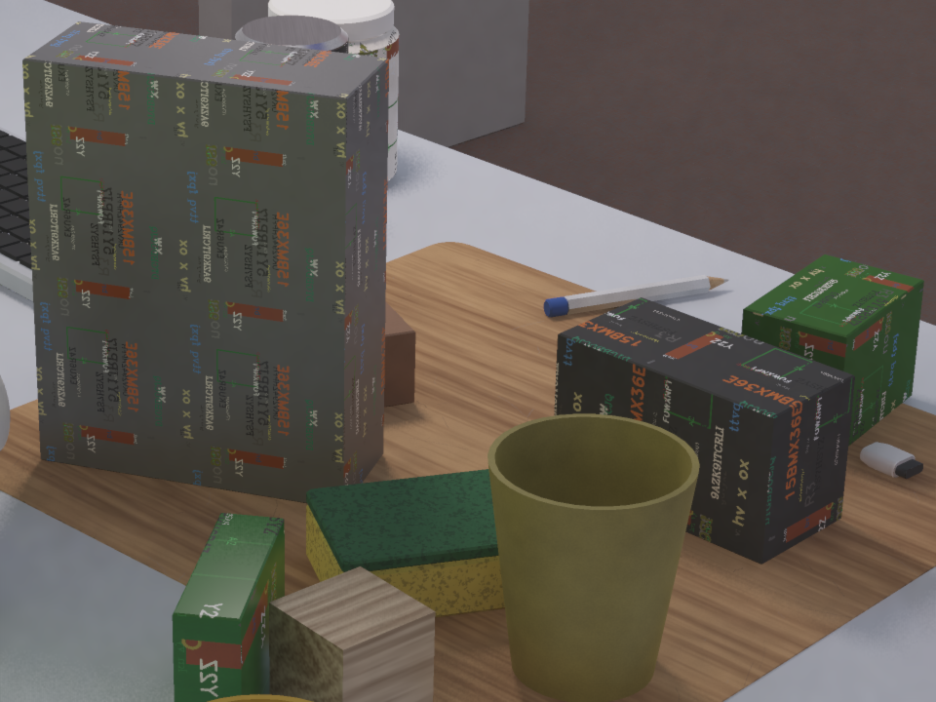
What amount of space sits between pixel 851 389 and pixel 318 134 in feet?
0.91

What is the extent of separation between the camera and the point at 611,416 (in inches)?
44.56

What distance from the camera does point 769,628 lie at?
116.7cm

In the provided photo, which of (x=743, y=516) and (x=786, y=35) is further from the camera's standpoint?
(x=786, y=35)

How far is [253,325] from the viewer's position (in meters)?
1.23

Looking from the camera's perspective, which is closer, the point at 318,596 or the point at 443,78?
the point at 318,596

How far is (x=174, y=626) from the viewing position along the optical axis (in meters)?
1.03

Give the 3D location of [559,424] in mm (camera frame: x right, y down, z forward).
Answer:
(39, 31, 1130)

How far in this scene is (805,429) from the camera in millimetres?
1211

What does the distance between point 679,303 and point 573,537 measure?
0.45 metres

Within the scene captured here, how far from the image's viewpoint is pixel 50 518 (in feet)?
4.08

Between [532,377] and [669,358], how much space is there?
0.17 m

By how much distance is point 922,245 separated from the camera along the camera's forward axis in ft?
11.35

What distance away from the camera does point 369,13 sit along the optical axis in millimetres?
1596

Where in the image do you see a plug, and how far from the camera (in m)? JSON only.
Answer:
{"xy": [890, 460], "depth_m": 1.301}

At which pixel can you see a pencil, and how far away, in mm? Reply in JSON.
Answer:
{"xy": [630, 293], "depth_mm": 1484}

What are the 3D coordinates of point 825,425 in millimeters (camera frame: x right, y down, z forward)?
(166, 35, 1223)

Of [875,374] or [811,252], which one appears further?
[811,252]

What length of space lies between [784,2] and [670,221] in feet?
3.42
